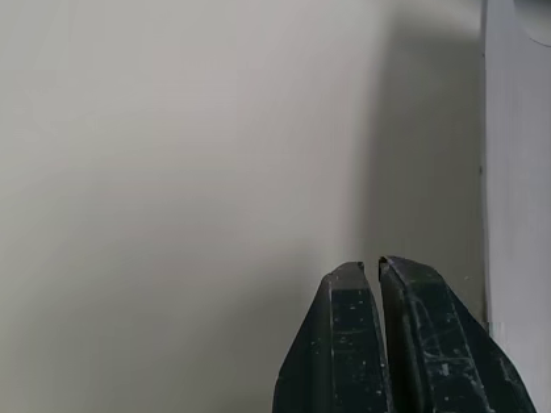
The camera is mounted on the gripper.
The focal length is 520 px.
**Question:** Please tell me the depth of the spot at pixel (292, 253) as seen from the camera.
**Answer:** Its depth is about 14.8 centimeters.

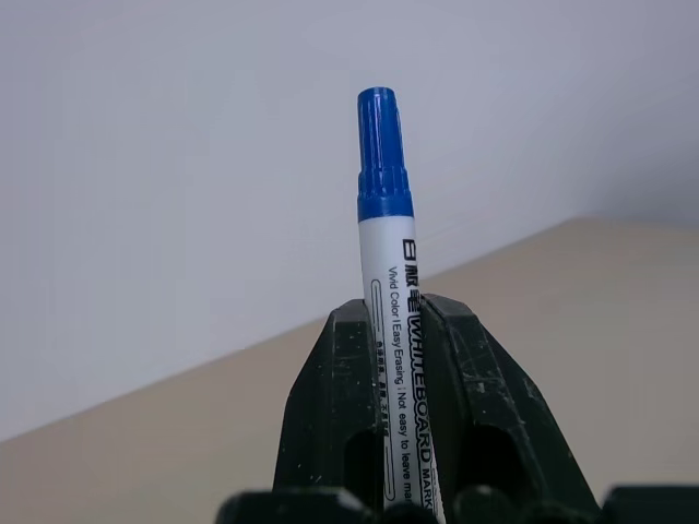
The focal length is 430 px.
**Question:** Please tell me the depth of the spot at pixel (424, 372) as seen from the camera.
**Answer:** Its depth is about 9.1 centimeters.

